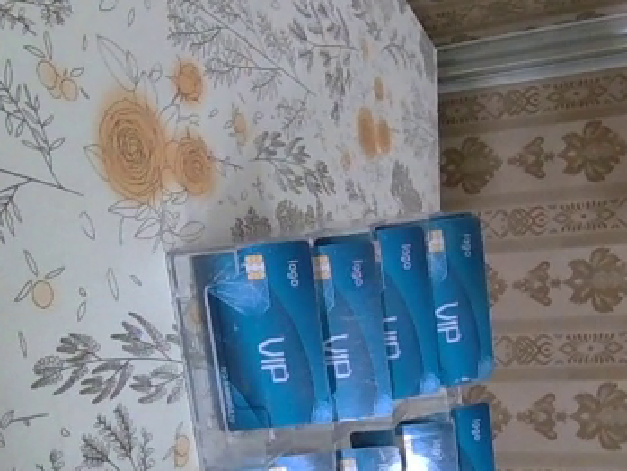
depth of the spot at pixel x=324, y=461: 0.32 meters
the spot at pixel x=412, y=92 to the spot at pixel x=308, y=329 depth separation: 0.36 meters
the spot at pixel x=45, y=295 range from camera: 0.25 meters
